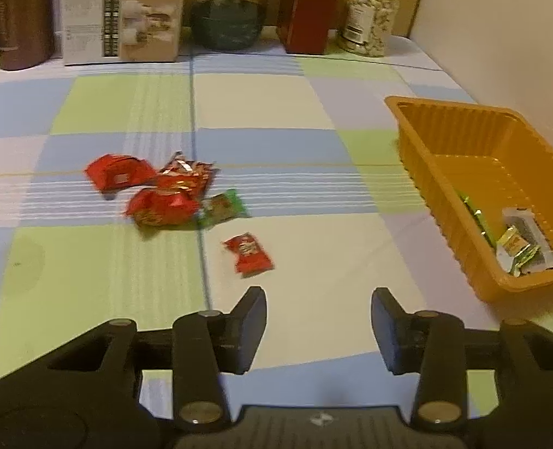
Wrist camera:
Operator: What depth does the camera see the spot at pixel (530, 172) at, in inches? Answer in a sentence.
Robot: The range from the camera to the spot at pixel (530, 172) is 17.5 inches.
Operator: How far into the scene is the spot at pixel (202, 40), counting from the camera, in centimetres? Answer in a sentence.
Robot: The estimated depth of the spot at pixel (202, 40) from the camera is 61.6 centimetres.
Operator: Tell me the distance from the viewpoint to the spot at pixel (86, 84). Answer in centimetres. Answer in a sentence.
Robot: In camera coordinates, the spot at pixel (86, 84) has a depth of 51.2 centimetres.
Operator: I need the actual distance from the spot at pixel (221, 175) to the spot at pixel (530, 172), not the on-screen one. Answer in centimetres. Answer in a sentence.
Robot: The spot at pixel (530, 172) lies at a distance from the spot at pixel (221, 175) of about 37.9 centimetres.
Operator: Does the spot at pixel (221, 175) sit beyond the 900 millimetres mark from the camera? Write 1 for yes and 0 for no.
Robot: 0
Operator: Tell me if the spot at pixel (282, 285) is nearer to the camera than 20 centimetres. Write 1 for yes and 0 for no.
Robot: 0
